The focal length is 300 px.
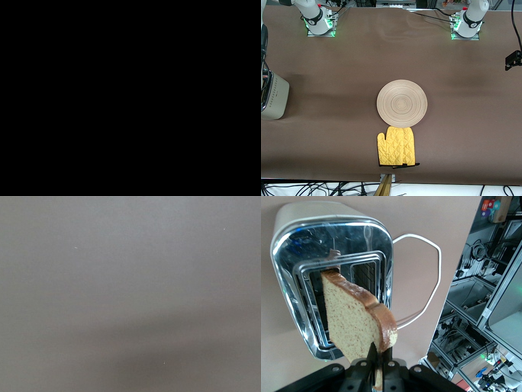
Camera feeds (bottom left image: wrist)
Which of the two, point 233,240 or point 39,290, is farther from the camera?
point 39,290

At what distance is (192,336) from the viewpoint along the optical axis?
1.847 ft

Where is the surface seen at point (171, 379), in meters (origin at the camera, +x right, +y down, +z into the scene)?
(0.081, 0.169, 0.579)

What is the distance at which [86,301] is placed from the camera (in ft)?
1.880

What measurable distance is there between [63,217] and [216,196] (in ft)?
0.925

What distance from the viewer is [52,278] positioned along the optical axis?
1.883 feet

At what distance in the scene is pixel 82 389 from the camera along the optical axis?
0.600 meters

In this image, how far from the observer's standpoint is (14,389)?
61.5 cm

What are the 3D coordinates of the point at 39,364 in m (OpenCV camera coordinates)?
(-0.181, 0.142, 0.602)

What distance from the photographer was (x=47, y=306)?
58.3 cm

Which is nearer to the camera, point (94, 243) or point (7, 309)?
point (94, 243)

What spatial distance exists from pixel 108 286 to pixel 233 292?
235 mm

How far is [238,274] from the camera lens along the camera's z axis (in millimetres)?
540

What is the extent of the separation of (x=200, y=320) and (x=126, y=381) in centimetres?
19.0

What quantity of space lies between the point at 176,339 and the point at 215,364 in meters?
0.092

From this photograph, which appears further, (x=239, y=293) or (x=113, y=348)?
(x=113, y=348)

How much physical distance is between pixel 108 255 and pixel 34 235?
0.142 meters

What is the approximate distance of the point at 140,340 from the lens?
22.58 inches

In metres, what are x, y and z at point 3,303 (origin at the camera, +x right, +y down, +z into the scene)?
(-0.246, 0.018, 0.591)

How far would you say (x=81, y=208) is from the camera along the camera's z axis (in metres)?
0.551

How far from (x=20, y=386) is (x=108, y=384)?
18.1 centimetres
